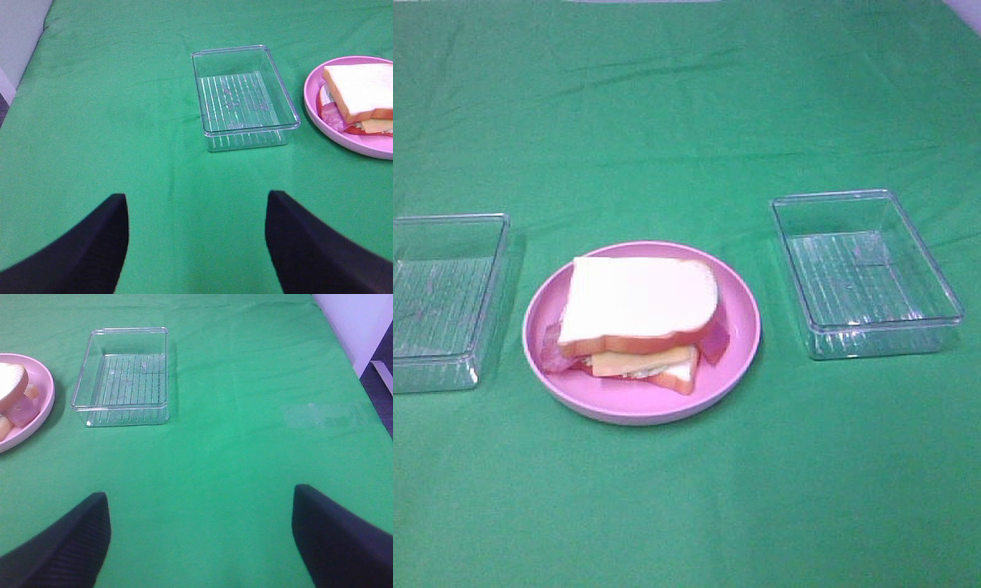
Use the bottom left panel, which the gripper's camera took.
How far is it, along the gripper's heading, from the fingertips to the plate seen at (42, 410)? approx. 12.7 in
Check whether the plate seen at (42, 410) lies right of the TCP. no
